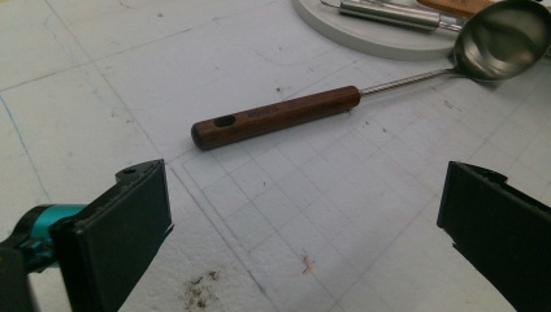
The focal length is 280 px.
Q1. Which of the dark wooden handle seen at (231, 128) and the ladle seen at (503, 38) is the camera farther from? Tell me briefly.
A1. Farther: the ladle

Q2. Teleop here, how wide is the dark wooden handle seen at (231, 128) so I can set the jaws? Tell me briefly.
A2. Probably around 1.7 cm.

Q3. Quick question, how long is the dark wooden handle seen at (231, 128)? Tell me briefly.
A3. Best guess, 12.7 cm.

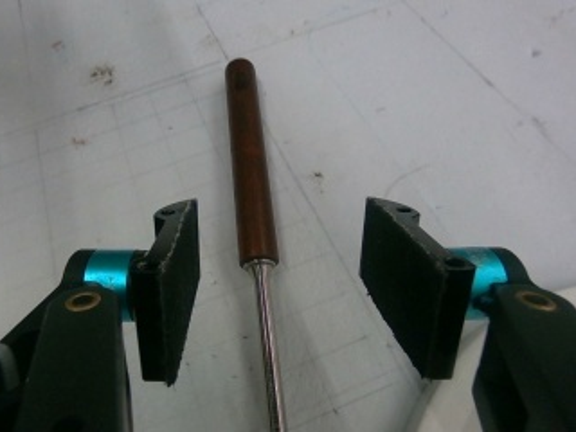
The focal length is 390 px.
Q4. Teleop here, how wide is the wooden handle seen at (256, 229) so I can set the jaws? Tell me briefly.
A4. Probably around 1.6 cm.

